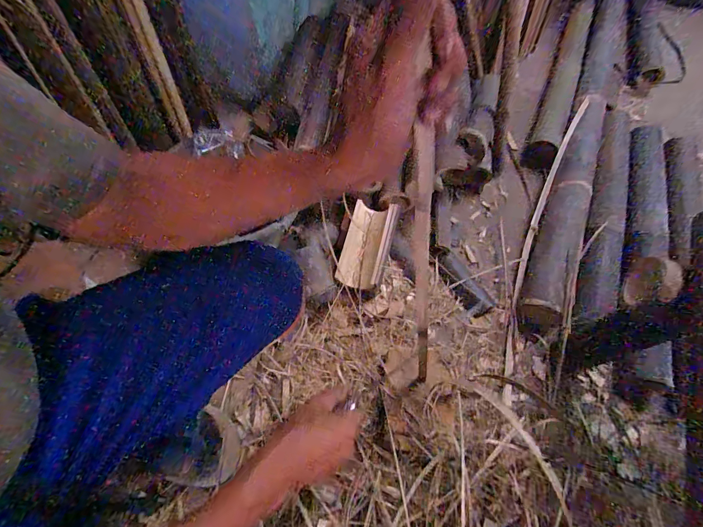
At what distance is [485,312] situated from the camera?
701mm

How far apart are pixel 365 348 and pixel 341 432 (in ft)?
0.477

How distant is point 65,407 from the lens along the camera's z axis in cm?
30.5

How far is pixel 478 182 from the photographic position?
0.783 meters

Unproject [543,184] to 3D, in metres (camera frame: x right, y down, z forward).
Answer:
(0.441, -0.182, 0.815)

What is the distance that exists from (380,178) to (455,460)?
1.653 ft

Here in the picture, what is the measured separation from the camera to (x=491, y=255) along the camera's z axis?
760 mm

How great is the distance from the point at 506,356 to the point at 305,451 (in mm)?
391

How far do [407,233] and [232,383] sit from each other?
434 millimetres

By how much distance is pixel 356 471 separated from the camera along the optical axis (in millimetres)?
541

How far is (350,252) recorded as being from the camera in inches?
27.78

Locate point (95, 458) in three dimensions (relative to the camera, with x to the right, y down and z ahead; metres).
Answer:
(-0.224, 0.171, 0.311)

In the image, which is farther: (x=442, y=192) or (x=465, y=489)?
(x=442, y=192)

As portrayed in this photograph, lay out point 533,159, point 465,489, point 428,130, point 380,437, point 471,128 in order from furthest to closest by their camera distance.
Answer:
point 533,159
point 471,128
point 428,130
point 380,437
point 465,489

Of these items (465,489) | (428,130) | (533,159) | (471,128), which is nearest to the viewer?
(465,489)

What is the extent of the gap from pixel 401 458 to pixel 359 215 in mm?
443

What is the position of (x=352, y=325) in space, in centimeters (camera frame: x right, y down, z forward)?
(0.2, 11.8, 67.0)

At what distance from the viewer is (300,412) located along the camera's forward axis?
1.950 feet

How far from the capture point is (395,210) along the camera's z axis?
2.386 ft

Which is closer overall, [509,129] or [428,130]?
[428,130]

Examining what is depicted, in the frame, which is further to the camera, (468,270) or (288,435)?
(468,270)

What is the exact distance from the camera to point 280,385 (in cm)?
61.5

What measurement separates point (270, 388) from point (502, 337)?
437 mm
